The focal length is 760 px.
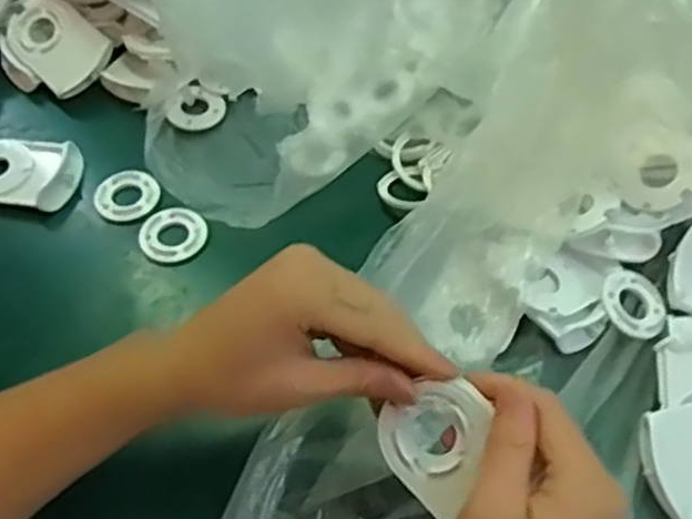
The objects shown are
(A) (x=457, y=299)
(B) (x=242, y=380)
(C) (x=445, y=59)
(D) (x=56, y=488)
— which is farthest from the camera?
(C) (x=445, y=59)

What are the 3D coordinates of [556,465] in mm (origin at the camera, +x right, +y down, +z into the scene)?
(87, 85, 312)

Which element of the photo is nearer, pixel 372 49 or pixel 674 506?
pixel 674 506

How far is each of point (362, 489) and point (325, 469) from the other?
2.3 cm

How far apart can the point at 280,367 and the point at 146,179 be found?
0.258m

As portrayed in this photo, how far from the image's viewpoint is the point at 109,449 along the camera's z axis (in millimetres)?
372

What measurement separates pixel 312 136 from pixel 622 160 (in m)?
0.214

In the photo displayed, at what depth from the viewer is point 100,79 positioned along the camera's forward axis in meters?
0.604

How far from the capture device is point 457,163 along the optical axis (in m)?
0.464

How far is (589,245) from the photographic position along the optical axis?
1.576 ft

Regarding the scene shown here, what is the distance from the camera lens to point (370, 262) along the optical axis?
0.449m

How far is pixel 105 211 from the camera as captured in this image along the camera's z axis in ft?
1.737

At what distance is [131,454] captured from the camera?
16.73 inches

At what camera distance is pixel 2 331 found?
482 mm

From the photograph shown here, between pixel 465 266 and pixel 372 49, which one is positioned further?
pixel 372 49

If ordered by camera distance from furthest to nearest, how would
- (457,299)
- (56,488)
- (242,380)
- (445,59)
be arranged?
(445,59) → (457,299) → (56,488) → (242,380)

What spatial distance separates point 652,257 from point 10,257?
41.9 cm

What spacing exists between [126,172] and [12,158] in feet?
0.274

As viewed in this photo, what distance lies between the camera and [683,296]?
46.5 cm

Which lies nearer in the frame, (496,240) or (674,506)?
(674,506)

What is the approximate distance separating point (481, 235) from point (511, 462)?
0.194 meters

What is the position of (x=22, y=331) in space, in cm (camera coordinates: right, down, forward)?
(-20.0, 4.4, 48.0)

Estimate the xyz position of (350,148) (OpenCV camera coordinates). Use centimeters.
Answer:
(0.4, -7.9, 54.5)
